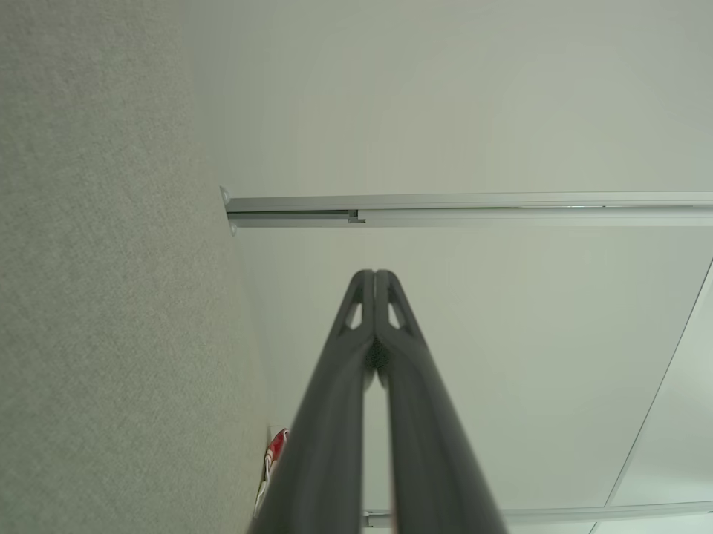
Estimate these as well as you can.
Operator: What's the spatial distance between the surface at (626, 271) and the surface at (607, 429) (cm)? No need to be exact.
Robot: ~49 cm
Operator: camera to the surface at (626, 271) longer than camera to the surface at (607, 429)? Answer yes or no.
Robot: no
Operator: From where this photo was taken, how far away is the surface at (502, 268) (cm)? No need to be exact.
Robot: ~75 cm
